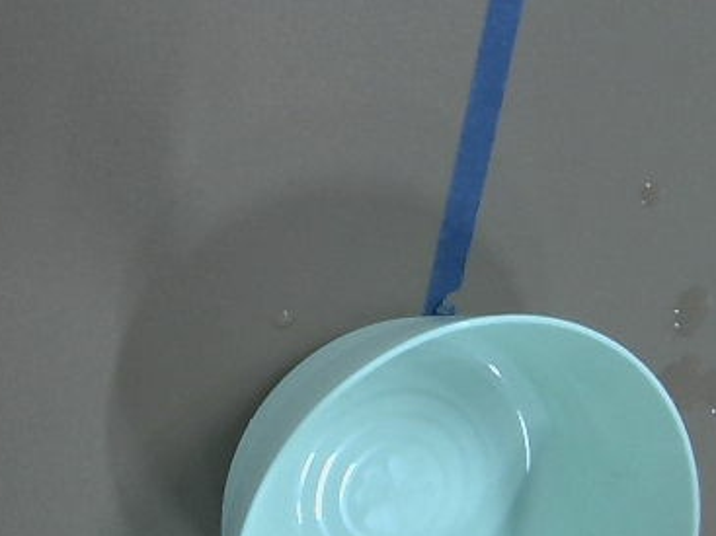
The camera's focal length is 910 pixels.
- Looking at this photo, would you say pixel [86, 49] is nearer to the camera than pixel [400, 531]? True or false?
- True
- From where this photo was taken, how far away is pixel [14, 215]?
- 19.4cm
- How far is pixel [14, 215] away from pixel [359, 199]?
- 8.3cm
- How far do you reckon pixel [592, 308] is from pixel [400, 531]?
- 8.1cm
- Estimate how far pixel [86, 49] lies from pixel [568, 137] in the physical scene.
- 12.7cm
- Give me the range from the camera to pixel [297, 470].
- 22.8cm
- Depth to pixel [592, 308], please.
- 26.1cm
